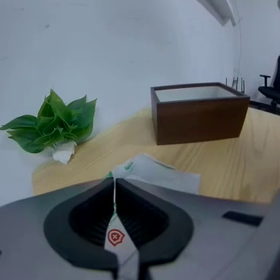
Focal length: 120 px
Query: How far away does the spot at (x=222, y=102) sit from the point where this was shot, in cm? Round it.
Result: 22
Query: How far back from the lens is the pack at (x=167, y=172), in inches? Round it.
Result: 7
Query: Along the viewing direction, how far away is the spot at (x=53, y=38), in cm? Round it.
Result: 16
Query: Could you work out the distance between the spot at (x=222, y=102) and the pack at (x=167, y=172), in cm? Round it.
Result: 18
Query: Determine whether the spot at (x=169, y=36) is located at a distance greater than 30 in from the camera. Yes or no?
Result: No.
